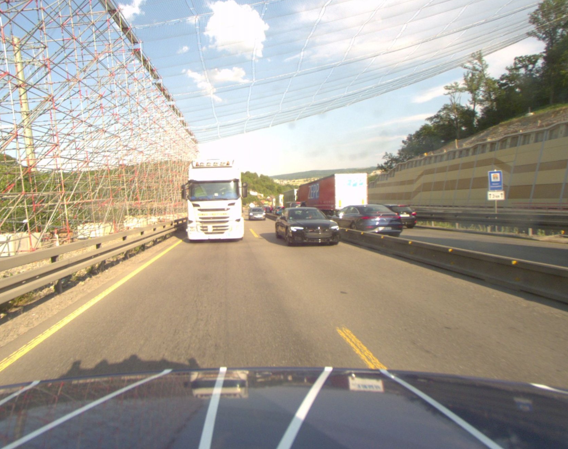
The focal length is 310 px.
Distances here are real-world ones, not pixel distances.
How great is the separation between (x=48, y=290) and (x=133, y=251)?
4477mm

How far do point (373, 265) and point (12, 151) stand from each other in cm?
1179

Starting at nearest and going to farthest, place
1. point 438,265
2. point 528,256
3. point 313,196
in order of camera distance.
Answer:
1. point 438,265
2. point 528,256
3. point 313,196

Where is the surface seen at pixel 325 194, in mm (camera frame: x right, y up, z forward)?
(3259, 2701, 28872)

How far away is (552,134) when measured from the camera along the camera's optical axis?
6311 centimetres

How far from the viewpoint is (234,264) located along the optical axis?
8.86 m

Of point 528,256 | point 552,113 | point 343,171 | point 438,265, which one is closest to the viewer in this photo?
point 438,265

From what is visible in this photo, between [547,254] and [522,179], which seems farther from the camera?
[522,179]

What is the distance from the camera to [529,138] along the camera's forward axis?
67.4 meters

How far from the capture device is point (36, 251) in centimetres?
1088

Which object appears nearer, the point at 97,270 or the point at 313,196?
the point at 97,270

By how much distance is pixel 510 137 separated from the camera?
70.7 meters

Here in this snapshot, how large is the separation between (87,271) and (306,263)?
564cm

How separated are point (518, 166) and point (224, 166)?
70.8 meters

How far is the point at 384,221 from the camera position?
13.2 metres

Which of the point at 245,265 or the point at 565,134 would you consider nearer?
the point at 245,265

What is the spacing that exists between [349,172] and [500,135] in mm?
78767

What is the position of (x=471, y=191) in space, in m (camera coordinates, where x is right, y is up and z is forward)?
(40.19, 7.55, 79.10)

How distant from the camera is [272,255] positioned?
1030 cm

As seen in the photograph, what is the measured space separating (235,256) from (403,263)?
481 cm

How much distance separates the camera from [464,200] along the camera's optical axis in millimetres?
80829

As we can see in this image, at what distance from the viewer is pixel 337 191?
26046mm

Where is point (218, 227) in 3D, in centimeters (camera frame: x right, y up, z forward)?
(-287, -13, 1277)
